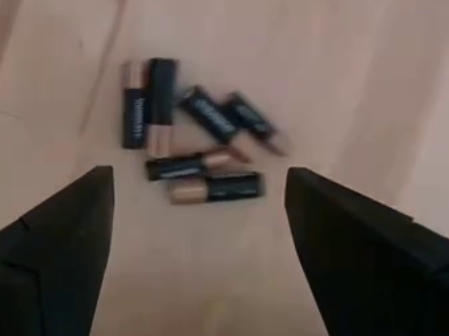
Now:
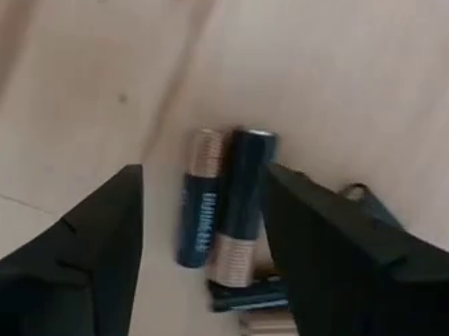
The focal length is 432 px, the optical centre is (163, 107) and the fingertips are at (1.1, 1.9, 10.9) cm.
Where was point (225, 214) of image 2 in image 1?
[151, 111]
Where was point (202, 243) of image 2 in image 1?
[137, 132]
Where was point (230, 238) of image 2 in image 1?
[155, 125]
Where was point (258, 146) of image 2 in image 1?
[168, 67]
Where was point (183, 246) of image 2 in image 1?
[125, 135]
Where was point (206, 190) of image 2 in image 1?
[138, 97]
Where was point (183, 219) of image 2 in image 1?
[124, 117]
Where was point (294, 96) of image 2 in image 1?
[187, 35]
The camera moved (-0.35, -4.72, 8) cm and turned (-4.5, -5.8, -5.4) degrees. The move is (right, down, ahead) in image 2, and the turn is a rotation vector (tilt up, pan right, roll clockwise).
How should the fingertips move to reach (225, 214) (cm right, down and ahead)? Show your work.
Match in image 1: (151, 111)
Lens distortion: small
With the camera's turn undone = (151, 111) rotated by (4.5, 5.8, 5.4) degrees = (196, 78)
Disparity in y = 78 - 214 = -136 px
Pixels from centre = 78 - 107 = -29 px
Depth = (focal length * move down - pixels from centre * move ahead) / disparity = (432 * (-4.72) - (-29) * 8) / (-136) = (-2039.04 - (-232)) / (-136) = -1807.04 / (-136) = 13.3 cm
Right of the camera = (x - centre x) * depth / focal length = (225 - 163) * 13.3 / 432 = 1.9 cm
Down from the camera = (y - centre y) * depth / focal length = (214 - 107) * 13.3 / 432 = 3.3 cm
Offset = (right, down, depth) - fingertips = (1.9, 3.3, 13.3) - (1.1, 1.9, 10.9) = (0.8, 1.4, 2.4) cm
If I closed now, would that point be between the fingertips? no
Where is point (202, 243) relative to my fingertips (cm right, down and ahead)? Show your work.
Match in image 1: (137, 132)
Lens distortion: small
With the camera's turn undone = (137, 132) rotated by (4.5, 5.8, 5.4) degrees = (180, 98)
Disparity in y = 98 - 243 = -145 px
Pixels from centre = 98 - 107 = -9 px
Depth = (focal length * move down - pixels from centre * move ahead) / disparity = (432 * (-4.72) - (-9) * 8) / (-145) = (-2039.04 - (-72)) / (-145) = -1967.04 / (-145) = 13.6 cm
Right of the camera = (x - centre x) * depth / focal length = (202 - 163) * 13.6 / 432 = 1.2 cm
Down from the camera = (y - centre y) * depth / focal length = (243 - 107) * 13.6 / 432 = 4.3 cm
Offset = (right, down, depth) - fingertips = (1.2, 4.3, 13.6) - (1.1, 1.9, 10.9) = (0.1, 2.4, 2.7) cm
If I closed now, would that point be between the fingertips? no
